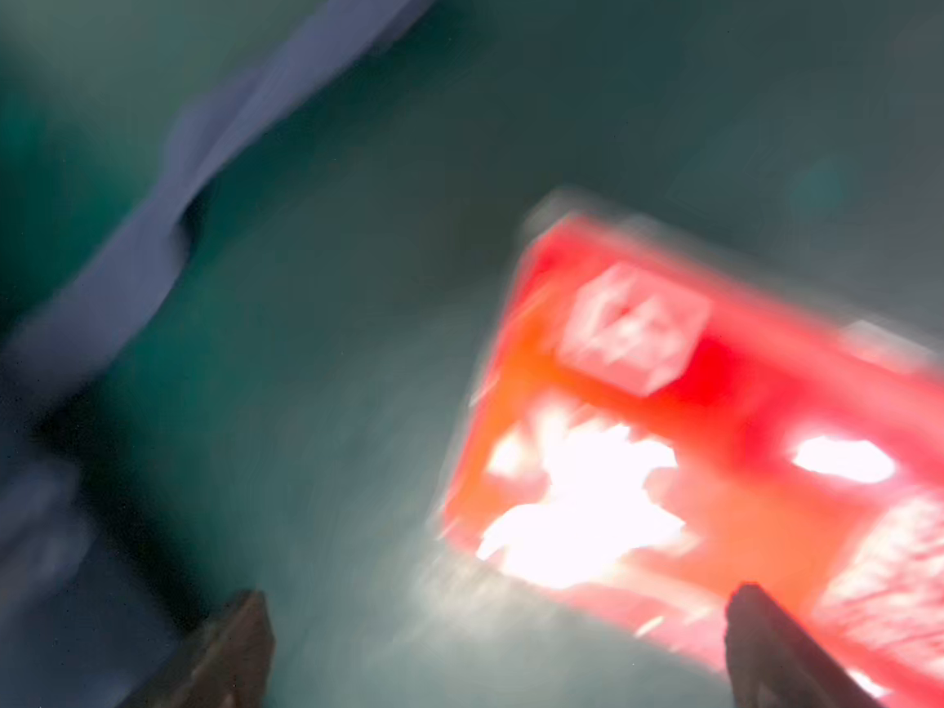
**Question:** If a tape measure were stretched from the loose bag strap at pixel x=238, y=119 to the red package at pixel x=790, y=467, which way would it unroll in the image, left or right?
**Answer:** right

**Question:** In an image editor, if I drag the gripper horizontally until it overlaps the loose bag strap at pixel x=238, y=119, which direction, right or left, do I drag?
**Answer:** left

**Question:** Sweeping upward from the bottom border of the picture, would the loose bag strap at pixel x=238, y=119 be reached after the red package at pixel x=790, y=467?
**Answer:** yes

